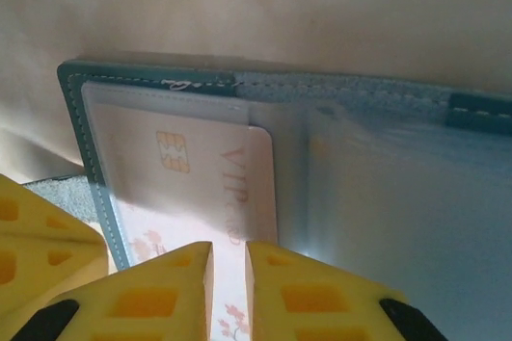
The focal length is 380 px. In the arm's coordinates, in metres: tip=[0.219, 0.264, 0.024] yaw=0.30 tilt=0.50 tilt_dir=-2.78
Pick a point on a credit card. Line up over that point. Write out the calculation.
Credit card: pixel (194, 170)
Where the gripper would land: (244, 238)
Offset right in the picture ~ -0.015 m
Offset up in the picture ~ 0.017 m
Picture right, in the arm's axes = (cos(yaw), sin(yaw)) = (cos(0.30), sin(0.30)) = (0.955, 0.296)
Picture up, in the arm's axes = (-sin(yaw), cos(yaw)) = (-0.296, 0.955)
Move = offset right * picture right + offset up * picture up = -0.015 * (0.955, 0.296) + 0.017 * (-0.296, 0.955) = (-0.019, 0.012) m
Goal = tip + move = (0.219, 0.264) + (-0.019, 0.012) = (0.200, 0.276) m
Length of the move = sqrt((-0.019)**2 + 0.012**2) = 0.022 m
Already lined up (within 0.02 m)? 0.022 >= 0.02, so no
